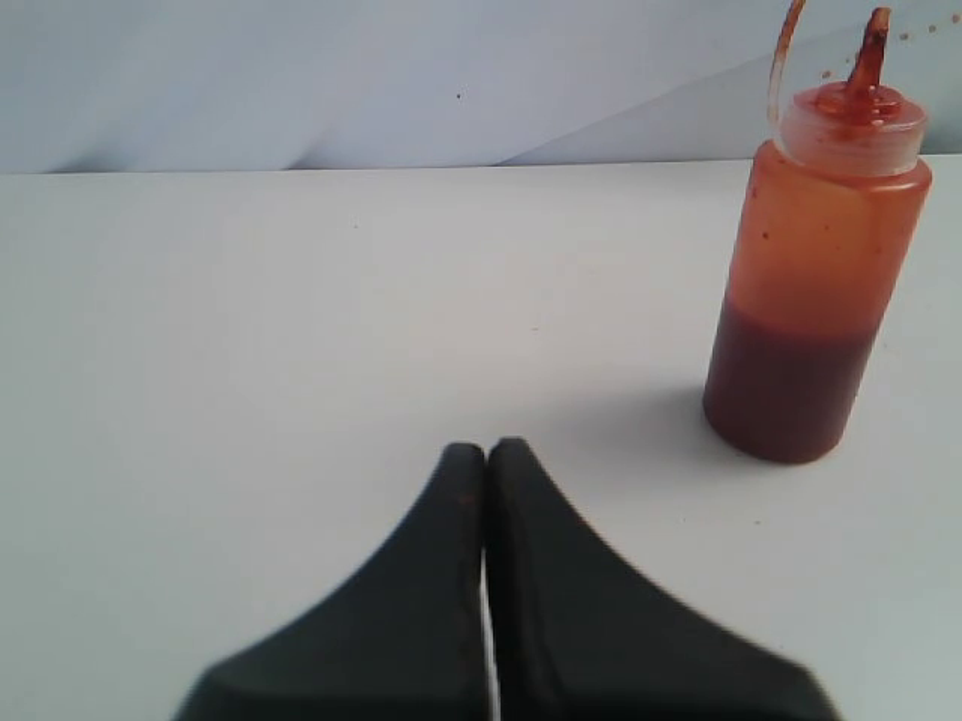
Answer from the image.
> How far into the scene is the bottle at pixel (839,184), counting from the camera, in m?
0.299
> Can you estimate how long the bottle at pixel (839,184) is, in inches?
7.7
